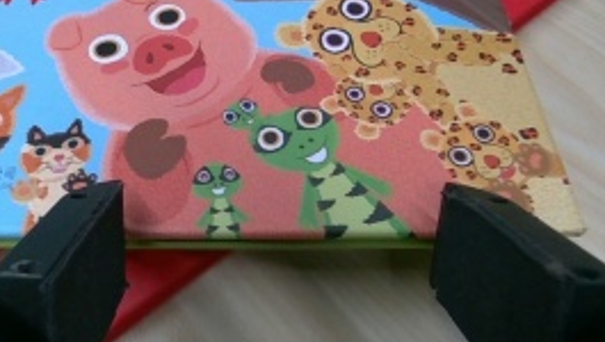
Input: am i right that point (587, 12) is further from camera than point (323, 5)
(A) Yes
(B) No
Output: A
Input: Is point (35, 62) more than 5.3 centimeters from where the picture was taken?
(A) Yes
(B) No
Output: A
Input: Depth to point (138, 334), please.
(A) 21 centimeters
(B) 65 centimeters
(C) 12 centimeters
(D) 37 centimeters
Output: C
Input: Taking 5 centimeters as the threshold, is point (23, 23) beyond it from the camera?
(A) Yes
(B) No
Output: A
